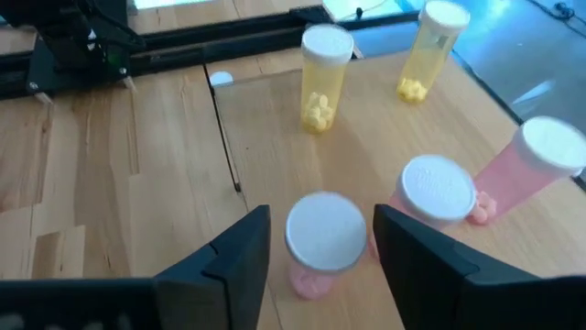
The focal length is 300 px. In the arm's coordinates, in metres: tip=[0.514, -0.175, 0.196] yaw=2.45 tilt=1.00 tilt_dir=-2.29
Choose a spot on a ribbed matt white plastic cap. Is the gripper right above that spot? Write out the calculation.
Ribbed matt white plastic cap: pixel (436, 184)
Spot straight below the gripper: (327, 215)
Offset right in the picture: about 0.038 m
Offset up in the picture: about 0.006 m
Picture right, in the arm's axes = (cos(yaw), sin(yaw)) = (cos(2.45), sin(2.45)) = (-0.770, 0.638)
Picture up, in the arm's axes = (-sin(yaw), cos(yaw)) = (-0.638, -0.770)
Move = offset right * picture right + offset up * picture up = 0.038 * (-0.770, 0.638) + 0.006 * (-0.638, -0.770) = (-0.033, 0.020) m
New position = tip + move = (0.514, -0.175) + (-0.033, 0.020) = (0.481, -0.155) m
Length of the move = sqrt((-0.033)^2 + 0.020^2) = 0.039 m
Lined up (within 0.02 m)? 0.039 >= 0.02, so no
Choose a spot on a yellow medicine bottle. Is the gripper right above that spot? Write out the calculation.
Yellow medicine bottle: pixel (326, 40)
Spot straight below the gripper: (327, 215)
Offset right in the picture: about 0.003 m
Offset up in the picture: about 0.091 m
Picture right, in the arm's axes = (cos(yaw), sin(yaw)) = (cos(2.45), sin(2.45)) = (-0.770, 0.638)
Picture up, in the arm's axes = (-sin(yaw), cos(yaw)) = (-0.638, -0.770)
Move = offset right * picture right + offset up * picture up = 0.003 * (-0.770, 0.638) + 0.091 * (-0.638, -0.770) = (-0.060, -0.068) m
New position = tip + move = (0.514, -0.175) + (-0.060, -0.068) = (0.454, -0.243) m
Length of the move = sqrt((-0.060)^2 + (-0.068)^2) = 0.091 m
Lined up (within 0.02 m)? 0.091 >= 0.02, so no
